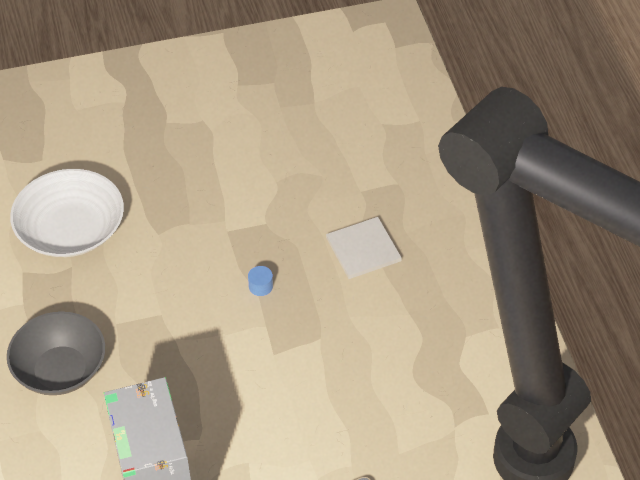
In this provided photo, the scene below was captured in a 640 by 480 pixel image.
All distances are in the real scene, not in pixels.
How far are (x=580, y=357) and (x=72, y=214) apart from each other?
1030mm

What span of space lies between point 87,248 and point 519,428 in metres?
0.60

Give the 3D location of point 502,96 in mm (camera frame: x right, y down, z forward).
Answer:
(164, -129, 1354)

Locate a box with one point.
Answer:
(147,432)

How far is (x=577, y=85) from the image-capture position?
2.96 m

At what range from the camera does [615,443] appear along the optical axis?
245.6 cm

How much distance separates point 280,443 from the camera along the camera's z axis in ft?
5.55

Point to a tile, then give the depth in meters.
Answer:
[363, 247], 1.857 meters

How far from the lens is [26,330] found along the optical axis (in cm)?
175.4

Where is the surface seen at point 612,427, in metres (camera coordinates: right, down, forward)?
(0.480, 0.308, 2.475)

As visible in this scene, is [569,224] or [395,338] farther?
[569,224]

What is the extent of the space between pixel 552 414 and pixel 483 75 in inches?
59.76

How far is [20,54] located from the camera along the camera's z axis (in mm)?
3030

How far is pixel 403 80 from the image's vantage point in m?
2.04

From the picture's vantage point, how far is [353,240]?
186.4 cm

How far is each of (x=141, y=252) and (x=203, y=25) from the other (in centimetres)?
129.4

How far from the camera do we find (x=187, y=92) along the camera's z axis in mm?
2034

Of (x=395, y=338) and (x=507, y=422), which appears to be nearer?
(x=507, y=422)
